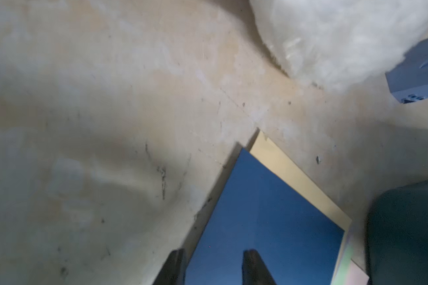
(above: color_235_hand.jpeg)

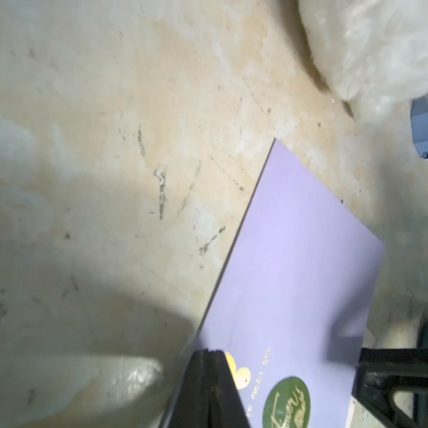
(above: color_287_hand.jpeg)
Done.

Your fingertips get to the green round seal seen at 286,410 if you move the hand 1in to the right, 2in down and 0in forward.
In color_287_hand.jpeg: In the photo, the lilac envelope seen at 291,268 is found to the right of the gripper.
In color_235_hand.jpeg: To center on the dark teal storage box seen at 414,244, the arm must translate right.
